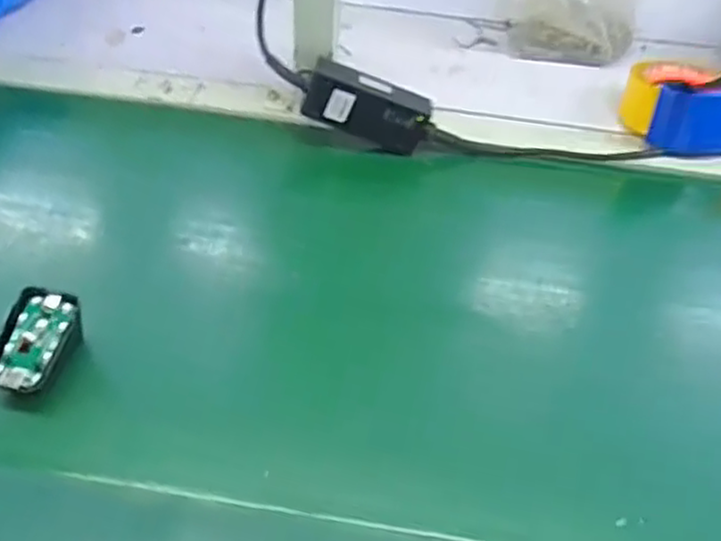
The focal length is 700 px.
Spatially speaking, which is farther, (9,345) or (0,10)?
(0,10)

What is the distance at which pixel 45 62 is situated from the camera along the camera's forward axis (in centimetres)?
74.0

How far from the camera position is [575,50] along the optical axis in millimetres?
819

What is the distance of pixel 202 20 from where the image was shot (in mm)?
863

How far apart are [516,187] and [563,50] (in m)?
0.20

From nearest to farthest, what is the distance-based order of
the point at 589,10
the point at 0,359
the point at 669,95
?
the point at 0,359, the point at 669,95, the point at 589,10

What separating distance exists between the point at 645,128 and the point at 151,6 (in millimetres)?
603

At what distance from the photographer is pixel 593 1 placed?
0.79 metres

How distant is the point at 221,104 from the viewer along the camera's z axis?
705 millimetres

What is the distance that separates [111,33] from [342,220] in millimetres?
359

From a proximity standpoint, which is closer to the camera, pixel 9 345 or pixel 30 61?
pixel 9 345

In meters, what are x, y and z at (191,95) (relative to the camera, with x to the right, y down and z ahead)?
(-0.174, -0.180, 0.714)

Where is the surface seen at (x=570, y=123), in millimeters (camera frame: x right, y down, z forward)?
(222, -155, 743)

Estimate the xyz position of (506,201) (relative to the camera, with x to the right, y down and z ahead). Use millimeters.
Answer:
(155, -74, 748)

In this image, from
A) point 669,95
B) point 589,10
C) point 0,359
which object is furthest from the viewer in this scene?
point 589,10

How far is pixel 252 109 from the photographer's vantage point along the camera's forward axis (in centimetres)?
70.3

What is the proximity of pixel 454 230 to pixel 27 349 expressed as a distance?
453 millimetres

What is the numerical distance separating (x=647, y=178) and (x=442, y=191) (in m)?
0.22

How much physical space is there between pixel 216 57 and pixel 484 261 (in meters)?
0.39

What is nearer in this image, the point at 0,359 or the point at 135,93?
the point at 0,359

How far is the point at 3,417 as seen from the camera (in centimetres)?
45.7

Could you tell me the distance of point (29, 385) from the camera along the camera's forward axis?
17.14 inches

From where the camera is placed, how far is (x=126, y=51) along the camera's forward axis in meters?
0.79
